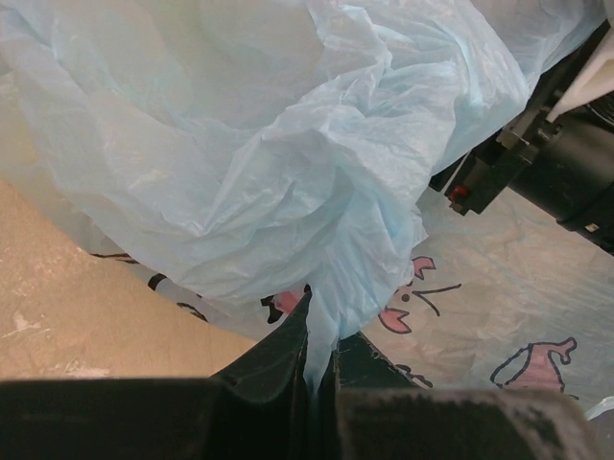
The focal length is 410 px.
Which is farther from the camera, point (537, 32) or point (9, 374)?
point (9, 374)

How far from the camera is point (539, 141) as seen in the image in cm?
16.4

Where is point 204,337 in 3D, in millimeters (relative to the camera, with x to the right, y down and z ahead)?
(-72, 77, 301)

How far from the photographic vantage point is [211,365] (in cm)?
30.2

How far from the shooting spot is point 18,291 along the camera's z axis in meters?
0.272

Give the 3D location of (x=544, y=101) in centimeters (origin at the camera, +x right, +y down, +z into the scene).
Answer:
(9.6, -5.2, 15.8)

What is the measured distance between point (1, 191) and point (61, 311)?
82 millimetres

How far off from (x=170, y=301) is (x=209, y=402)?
27.3 centimetres

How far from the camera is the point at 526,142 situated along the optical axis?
0.164 meters

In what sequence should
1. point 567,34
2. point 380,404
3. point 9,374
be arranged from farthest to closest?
point 9,374, point 567,34, point 380,404

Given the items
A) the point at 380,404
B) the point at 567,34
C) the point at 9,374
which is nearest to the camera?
the point at 380,404

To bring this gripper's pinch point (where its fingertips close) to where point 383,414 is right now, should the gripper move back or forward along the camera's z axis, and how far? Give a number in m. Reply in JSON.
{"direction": "back", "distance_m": 0.116}

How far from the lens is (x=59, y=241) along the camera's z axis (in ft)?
0.910

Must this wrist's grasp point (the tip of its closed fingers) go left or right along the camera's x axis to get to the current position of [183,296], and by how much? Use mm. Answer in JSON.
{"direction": "left", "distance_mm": 92}

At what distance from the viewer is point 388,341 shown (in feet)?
1.103

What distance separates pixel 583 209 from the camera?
0.176 m

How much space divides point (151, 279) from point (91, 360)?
6.3cm

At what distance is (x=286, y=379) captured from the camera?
0.076 m

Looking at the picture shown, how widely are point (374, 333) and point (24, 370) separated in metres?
0.240

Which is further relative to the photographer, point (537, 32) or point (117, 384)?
point (537, 32)

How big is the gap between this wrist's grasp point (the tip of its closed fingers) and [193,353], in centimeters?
18.5

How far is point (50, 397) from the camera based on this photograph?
35 mm

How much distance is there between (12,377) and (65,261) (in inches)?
3.02

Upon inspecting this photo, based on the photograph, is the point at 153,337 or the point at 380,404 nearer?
the point at 380,404

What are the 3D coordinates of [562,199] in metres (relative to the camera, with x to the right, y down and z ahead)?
(0.118, -0.014, 0.178)

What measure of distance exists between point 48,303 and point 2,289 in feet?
0.084

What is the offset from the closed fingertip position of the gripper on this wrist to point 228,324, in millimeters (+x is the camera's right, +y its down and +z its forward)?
(-62, 42, 152)
